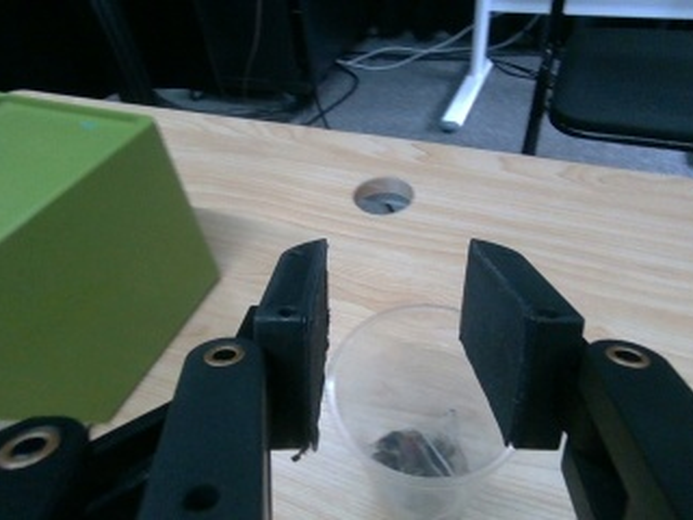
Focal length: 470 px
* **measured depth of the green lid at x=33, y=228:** 20.1 cm
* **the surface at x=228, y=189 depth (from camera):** 41.7 cm
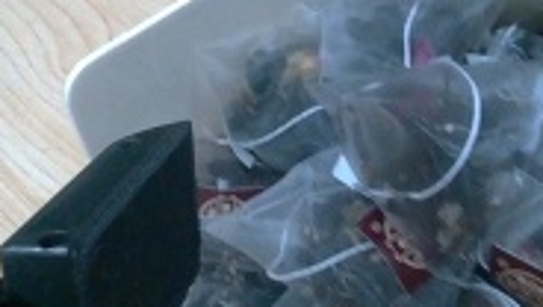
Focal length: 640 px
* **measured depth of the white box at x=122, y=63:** 16.7 cm
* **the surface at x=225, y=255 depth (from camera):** 16.3 cm
